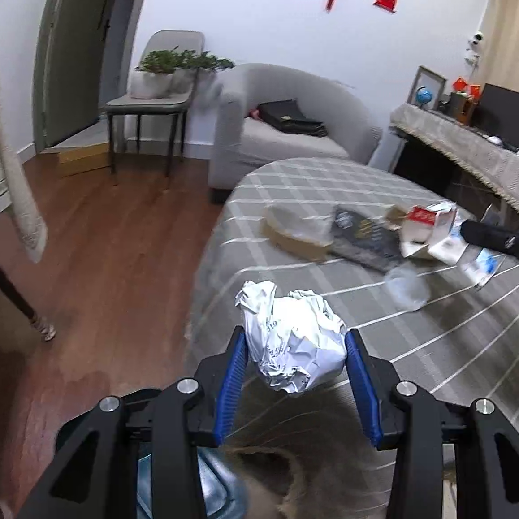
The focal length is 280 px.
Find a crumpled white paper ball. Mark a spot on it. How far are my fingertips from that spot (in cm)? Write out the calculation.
Where the fingertips would meet: pixel (295, 336), depth: about 13.1 cm
Crumpled white paper ball: pixel (294, 340), depth: about 11.1 cm
Ahead = object depth - fingertip depth = 11.1 - 13.1 = -2.0 cm
Right of the fingertips: about 0.0 cm
Down from the fingertips: about -0.4 cm
Total distance = sqrt(ahead^2 + right^2 + down^2) = sqrt((-2.0)^2 + 0.0^2 + (-0.4)^2) = 2.0 cm
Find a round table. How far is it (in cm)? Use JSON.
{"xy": [455, 349], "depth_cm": 18.3}
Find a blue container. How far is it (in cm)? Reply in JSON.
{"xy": [214, 494], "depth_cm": 39.4}
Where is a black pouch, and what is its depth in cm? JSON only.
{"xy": [365, 237], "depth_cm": 22.9}
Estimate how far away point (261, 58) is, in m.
1.251
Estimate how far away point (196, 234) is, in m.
1.025
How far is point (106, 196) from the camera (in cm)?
105.9
